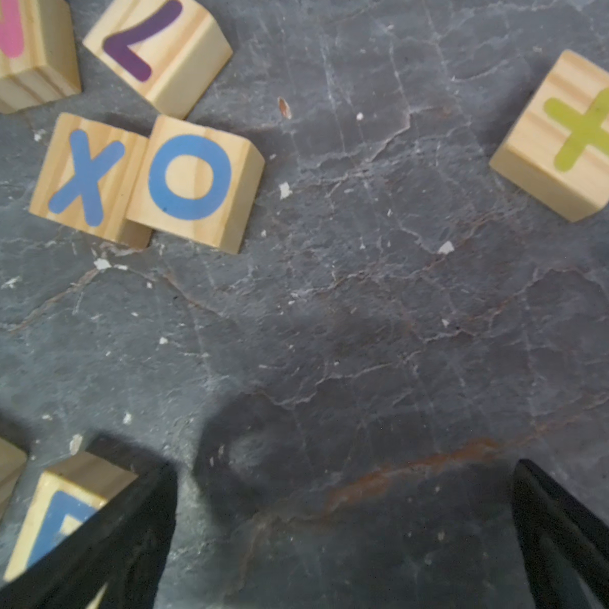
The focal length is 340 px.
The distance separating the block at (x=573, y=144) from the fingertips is 10.6 cm.
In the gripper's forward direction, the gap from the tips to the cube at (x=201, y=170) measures 3.8 cm.
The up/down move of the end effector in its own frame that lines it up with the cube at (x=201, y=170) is 7.4 cm up.
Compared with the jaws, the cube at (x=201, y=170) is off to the left.
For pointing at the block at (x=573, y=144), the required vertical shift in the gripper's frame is up.
